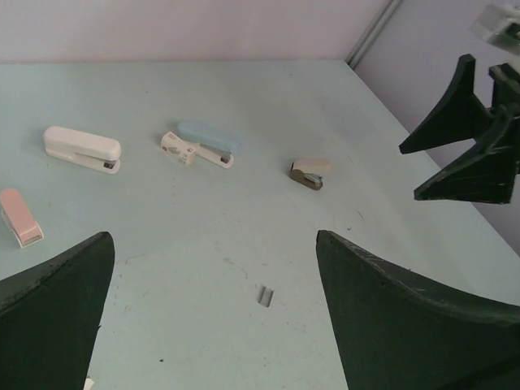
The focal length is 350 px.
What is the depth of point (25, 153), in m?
0.486
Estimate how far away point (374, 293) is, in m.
0.094
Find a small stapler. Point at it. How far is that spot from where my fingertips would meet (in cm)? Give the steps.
Where the fingertips would meet: pixel (214, 238), depth ≈ 14.9 cm
Small stapler: pixel (214, 142), depth ≈ 55.1 cm
Forward = object depth − fingertip depth = 55.1 − 14.9 = 40.2 cm
Right of the fingertips ≈ -0.3 cm
Down from the fingertips ≈ -10.2 cm
Straight-line distance = √(forward² + right² + down²) = √(40.2² + (-0.3)² + (-10.2)²) = 41.5 cm
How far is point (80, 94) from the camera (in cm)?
58.1
